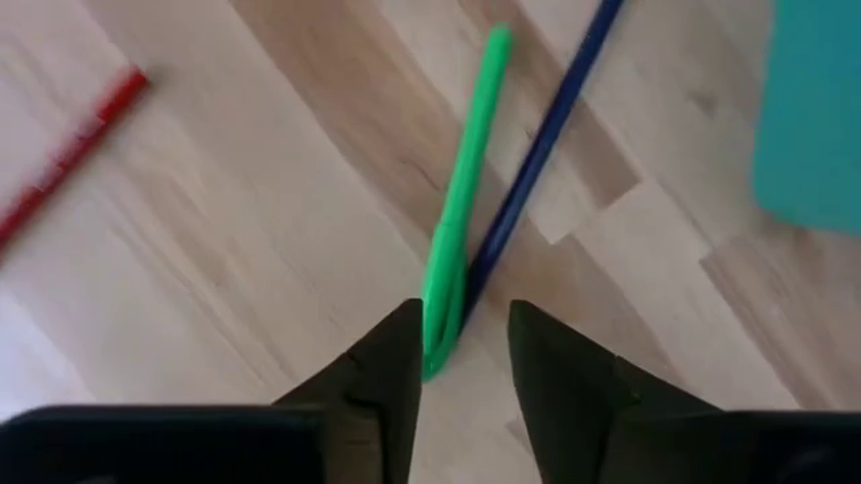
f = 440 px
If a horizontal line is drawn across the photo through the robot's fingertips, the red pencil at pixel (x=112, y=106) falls above it.
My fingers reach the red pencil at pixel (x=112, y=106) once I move 13.1 cm to the left, 4.9 cm up and 7.3 cm forward.
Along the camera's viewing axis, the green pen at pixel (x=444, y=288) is 16.3 cm out.
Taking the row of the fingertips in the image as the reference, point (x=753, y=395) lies below it.
